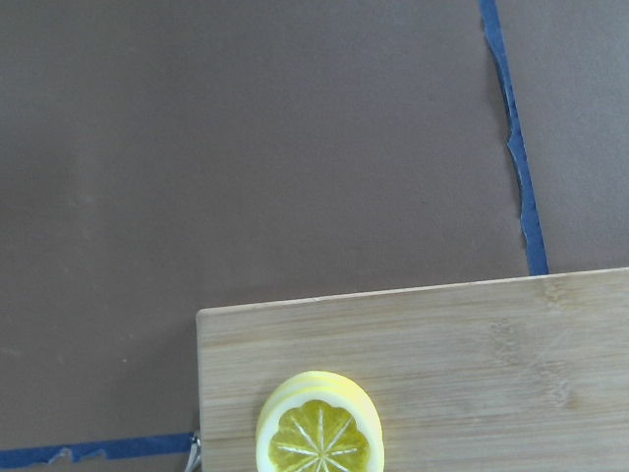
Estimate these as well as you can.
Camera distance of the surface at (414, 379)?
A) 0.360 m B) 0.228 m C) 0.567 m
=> B) 0.228 m
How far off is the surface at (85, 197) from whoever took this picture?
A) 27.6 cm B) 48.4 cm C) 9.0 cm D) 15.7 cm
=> A) 27.6 cm
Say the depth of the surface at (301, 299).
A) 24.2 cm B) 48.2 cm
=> A) 24.2 cm
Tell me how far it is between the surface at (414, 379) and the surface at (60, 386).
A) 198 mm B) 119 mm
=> A) 198 mm
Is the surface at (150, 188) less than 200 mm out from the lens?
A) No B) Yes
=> A) No
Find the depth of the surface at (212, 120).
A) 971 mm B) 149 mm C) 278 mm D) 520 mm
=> C) 278 mm
